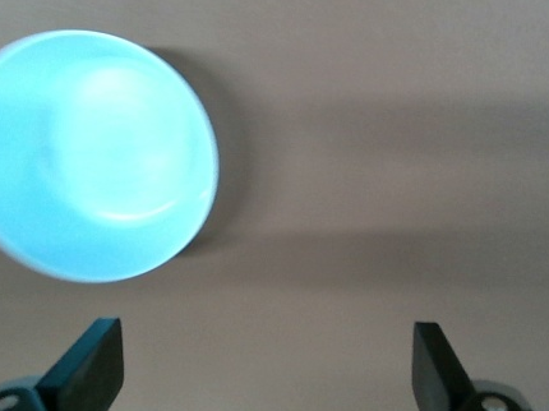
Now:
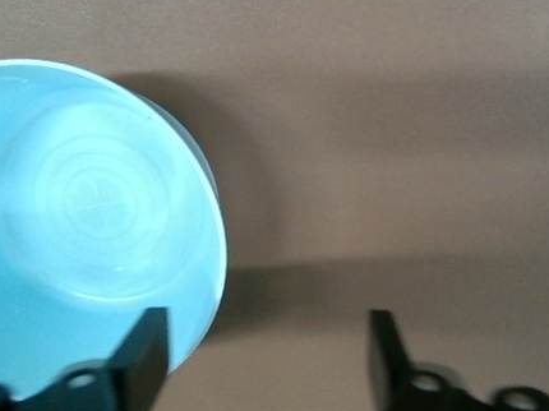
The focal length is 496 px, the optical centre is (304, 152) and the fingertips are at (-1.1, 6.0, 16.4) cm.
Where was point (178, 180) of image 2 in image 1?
[180, 130]
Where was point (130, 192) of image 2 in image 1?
[144, 137]
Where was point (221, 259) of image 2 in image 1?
[207, 198]
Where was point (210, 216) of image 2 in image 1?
[200, 157]
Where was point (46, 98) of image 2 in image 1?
[90, 61]
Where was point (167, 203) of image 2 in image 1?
[170, 148]
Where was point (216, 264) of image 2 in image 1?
[202, 201]
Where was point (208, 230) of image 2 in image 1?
[197, 167]
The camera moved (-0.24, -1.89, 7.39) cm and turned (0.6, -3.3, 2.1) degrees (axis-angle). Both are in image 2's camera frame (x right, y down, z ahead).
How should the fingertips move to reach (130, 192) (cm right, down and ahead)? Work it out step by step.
Match in image 1: (144, 137)
Lens distortion: small
Without the rotation = (144, 137) rotated by (-0.6, 3.3, -2.1) degrees = (175, 148)
Parallax in x = 175 - 130 = 45 px
Pixels from centre = 175 - 304 = -129 px
Depth = (focal length · move right - pixels from centre · move ahead) / parallax = (496 · (-0.24) - (-129) · 7.39) / 45 = (-119.04 - (-953.31)) / 45 = 834.27 / 45 = 18.5 cm
Right of the camera = (x - centre x) · depth / focal length = (130 - 304) · 18.5 / 496 = -6.5 cm
Down from the camera = (y - centre y) · depth / focal length = (192 - 152) · 18.5 / 496 = 1.5 cm
From the fingertips = (right, down, depth) - fingertips = (-6.5, 1.5, 18.5) - (-1.1, 6.0, 16.4) = (-5.4, -4.5, 2.1) cm
Between the fingers? no
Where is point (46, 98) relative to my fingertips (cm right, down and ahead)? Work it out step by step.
Match in image 1: (90, 61)
Lens distortion: small
Without the rotation = (90, 61) rotated by (-0.6, 3.3, -2.1) degrees = (120, 76)
Parallax in x = 120 - 46 = 74 px
Pixels from centre = 120 - 304 = -184 px
Depth = (focal length · move right - pixels from centre · move ahead) / parallax = (496 · (-0.24) - (-184) · 7.39) / 74 = (-119.04 - (-1359.76)) / 74 = 1240.72 / 74 = 16.8 cm
Right of the camera = (x - centre x) · depth / focal length = (46 - 304) · 16.8 / 496 = -8.7 cm
Down from the camera = (y - centre y) · depth / focal length = (98 - 152) · 16.8 / 496 = -1.8 cm
From the fingertips = (right, down, depth) - fingertips = (-8.7, -1.8, 16.8) - (-1.1, 6.0, 16.4) = (-7.6, -7.8, 0.4) cm
Between the fingers? no
